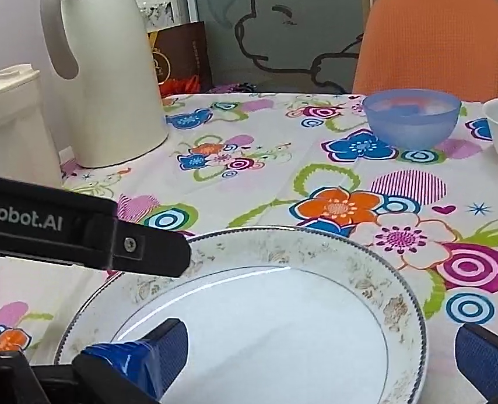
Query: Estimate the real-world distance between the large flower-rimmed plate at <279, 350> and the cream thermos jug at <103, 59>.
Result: around 39.0 cm
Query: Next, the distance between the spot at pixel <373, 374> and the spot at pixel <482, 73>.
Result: around 85.9 cm
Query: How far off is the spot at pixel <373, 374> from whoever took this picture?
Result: around 16.3 cm
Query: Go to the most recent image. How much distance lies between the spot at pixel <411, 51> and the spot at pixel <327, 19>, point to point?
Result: around 70.7 cm
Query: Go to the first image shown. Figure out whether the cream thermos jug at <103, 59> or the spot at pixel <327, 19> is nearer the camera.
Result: the cream thermos jug at <103, 59>
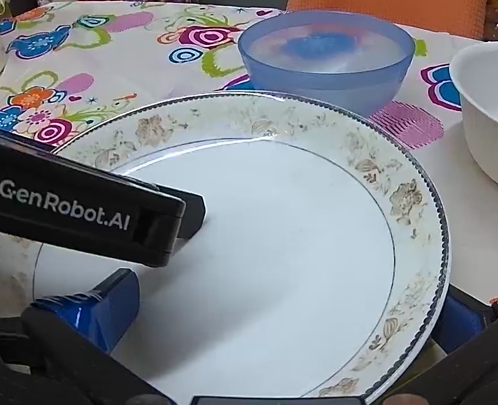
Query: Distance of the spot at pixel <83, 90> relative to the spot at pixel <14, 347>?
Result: around 26.4 cm
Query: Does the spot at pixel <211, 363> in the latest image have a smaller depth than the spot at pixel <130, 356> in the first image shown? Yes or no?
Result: no
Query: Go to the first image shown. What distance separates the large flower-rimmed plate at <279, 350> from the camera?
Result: around 19.7 cm
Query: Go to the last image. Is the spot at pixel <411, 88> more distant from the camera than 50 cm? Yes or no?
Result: no
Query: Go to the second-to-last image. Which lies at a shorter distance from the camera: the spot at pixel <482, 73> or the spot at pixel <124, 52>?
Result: the spot at pixel <124, 52>
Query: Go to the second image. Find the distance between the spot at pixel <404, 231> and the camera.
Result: around 15.6 cm
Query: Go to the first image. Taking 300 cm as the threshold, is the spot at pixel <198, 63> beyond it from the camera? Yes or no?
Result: no
